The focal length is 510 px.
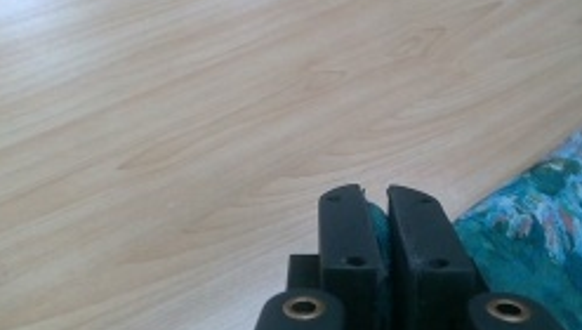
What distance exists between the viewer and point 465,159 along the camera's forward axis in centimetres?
30.0

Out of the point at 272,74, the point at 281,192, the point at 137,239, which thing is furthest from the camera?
the point at 272,74

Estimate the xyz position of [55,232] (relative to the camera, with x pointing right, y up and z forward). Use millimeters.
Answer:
(-114, -33, 255)

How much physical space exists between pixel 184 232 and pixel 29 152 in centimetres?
10.2

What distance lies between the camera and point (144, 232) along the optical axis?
25.7cm

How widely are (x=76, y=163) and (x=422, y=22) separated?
26.4 centimetres

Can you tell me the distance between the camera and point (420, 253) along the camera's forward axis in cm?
8.2

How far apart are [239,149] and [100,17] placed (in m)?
0.16

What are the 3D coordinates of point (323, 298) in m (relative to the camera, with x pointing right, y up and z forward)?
(0.005, -0.020, 0.075)

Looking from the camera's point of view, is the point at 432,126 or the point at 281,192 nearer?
the point at 281,192

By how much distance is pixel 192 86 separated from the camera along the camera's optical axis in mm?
329

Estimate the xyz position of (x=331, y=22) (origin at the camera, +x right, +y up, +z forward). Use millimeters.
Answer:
(30, 104, 384)

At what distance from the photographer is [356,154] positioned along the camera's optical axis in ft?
0.98

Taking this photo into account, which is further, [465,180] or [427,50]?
[427,50]

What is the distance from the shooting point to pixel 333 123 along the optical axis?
1.030ft

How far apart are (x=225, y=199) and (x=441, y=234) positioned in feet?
0.64

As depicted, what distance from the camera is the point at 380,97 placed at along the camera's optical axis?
1.091 feet

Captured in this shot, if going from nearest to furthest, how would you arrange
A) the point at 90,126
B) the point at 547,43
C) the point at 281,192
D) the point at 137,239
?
the point at 137,239
the point at 281,192
the point at 90,126
the point at 547,43

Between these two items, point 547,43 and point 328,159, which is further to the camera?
point 547,43

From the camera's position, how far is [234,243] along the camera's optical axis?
25.4 cm

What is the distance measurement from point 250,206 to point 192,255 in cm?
4.1

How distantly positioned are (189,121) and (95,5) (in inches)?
5.36

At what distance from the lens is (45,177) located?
0.28 meters
